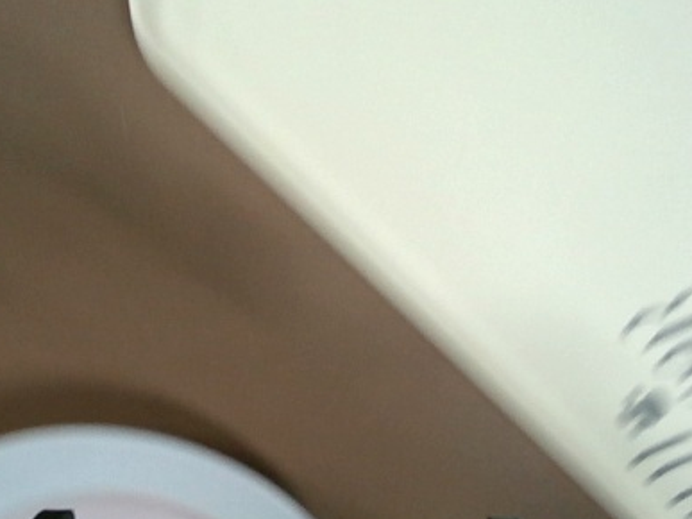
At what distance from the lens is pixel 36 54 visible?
23.6 centimetres

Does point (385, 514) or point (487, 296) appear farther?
point (385, 514)

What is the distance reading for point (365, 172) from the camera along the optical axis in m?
0.245

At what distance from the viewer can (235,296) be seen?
259 millimetres

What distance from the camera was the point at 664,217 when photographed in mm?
257

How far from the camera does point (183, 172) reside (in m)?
0.248

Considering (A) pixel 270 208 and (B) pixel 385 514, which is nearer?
(A) pixel 270 208

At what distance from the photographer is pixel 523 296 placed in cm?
26.0

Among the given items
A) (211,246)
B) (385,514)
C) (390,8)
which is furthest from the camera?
(385,514)

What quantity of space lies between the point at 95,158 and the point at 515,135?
0.148 metres

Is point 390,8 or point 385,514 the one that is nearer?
point 390,8

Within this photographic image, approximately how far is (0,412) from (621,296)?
0.245m

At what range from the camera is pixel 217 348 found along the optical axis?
0.866 feet

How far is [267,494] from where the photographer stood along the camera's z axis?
0.855 ft

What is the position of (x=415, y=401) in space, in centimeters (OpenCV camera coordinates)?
(2.7, 5.6, 27.2)

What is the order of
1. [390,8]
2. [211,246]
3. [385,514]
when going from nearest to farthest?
1. [390,8]
2. [211,246]
3. [385,514]

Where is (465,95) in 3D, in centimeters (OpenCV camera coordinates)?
(4.1, -5.6, 24.1)

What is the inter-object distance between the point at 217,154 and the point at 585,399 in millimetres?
170

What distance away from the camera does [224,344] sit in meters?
0.264

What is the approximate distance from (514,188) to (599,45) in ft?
0.180

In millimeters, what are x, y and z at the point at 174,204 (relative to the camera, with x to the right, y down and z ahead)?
(-62, -20, 250)

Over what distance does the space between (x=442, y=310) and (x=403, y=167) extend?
0.184ft

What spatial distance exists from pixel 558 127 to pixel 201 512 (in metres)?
0.197
